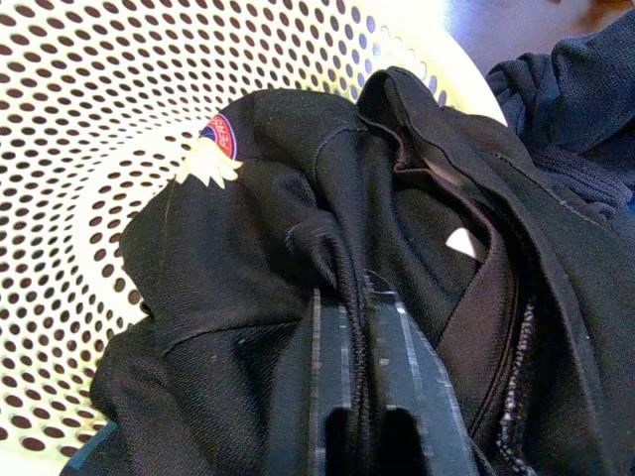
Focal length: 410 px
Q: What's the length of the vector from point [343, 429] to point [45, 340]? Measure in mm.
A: 228
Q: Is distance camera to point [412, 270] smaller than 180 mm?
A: Yes
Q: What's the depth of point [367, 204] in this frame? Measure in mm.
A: 122
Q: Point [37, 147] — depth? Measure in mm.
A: 249
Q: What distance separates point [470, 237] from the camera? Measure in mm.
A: 110
